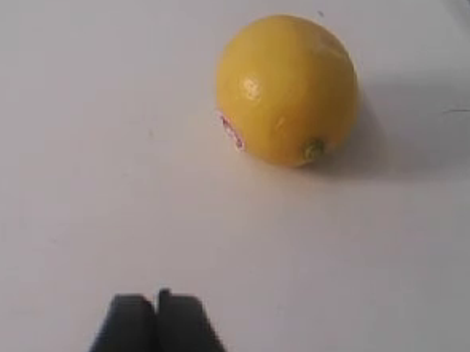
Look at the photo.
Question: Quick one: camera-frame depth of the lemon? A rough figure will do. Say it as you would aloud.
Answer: two hundred eighty-seven millimetres

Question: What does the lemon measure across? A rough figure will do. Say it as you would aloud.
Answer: fifty-three millimetres

